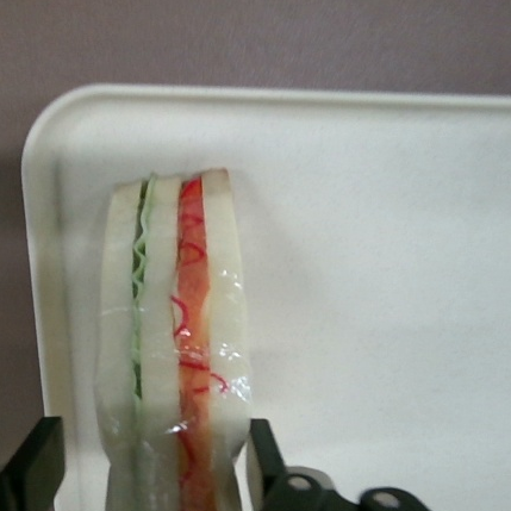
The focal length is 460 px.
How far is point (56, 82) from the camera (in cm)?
18.3
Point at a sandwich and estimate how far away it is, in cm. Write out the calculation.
Location: (170, 376)
Edge pixels: (97, 368), (250, 368)
Apparent size = 250 - 97 = 153 px
Physical size ≈ 4.8 cm
Depth = focal length * physical size / apparent size = 460 * 4.8 / 153 = 14.4 cm
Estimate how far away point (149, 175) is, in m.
0.191
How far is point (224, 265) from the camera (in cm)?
15.4
